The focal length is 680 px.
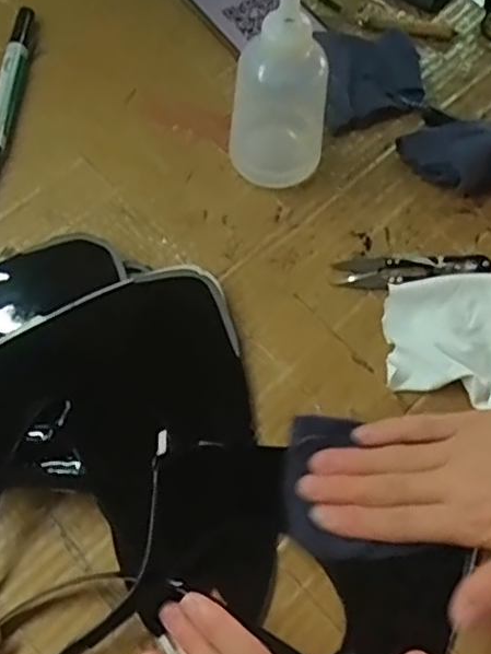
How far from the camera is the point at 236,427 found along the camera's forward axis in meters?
0.407

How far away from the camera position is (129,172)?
491 mm

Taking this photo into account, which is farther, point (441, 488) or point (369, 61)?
point (369, 61)

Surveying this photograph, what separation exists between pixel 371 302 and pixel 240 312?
87 millimetres

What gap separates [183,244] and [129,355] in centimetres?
10.0

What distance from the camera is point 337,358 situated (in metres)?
0.436

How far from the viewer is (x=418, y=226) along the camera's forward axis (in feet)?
1.571

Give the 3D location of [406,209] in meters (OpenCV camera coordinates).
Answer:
(0.113, -0.083, 0.484)

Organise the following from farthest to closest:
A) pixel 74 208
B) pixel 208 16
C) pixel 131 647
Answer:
pixel 208 16 → pixel 74 208 → pixel 131 647

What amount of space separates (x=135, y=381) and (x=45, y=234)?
0.137 m

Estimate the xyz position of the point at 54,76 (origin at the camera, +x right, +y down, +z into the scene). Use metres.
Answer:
(-0.150, -0.197, 0.529)

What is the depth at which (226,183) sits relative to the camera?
1.618 feet

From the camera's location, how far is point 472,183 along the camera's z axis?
0.485m

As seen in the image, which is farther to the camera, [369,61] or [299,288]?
[369,61]

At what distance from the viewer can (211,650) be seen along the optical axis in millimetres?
345

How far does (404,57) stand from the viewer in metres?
0.521

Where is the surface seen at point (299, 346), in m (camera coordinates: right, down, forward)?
(0.034, 0.012, 0.438)

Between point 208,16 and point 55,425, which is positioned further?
point 208,16

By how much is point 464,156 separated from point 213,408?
0.251m

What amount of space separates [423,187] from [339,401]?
0.174 m

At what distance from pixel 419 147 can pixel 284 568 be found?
0.301 meters

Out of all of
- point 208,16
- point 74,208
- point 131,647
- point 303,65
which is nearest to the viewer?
point 131,647

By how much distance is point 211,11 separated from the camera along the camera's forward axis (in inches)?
21.73
